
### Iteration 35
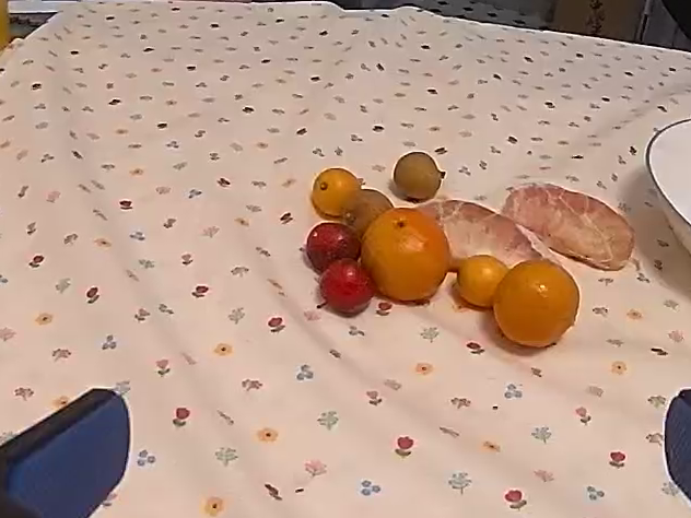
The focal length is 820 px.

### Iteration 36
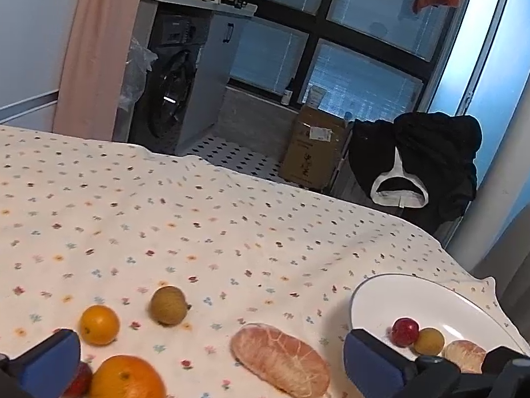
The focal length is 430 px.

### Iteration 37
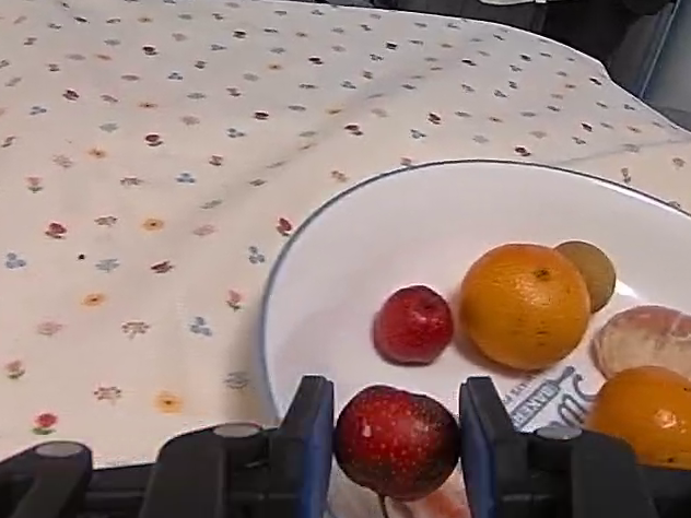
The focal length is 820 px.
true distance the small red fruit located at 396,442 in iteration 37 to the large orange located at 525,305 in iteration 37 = 5 inches
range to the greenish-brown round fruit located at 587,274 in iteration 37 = 11 inches
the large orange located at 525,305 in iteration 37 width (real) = 2 inches
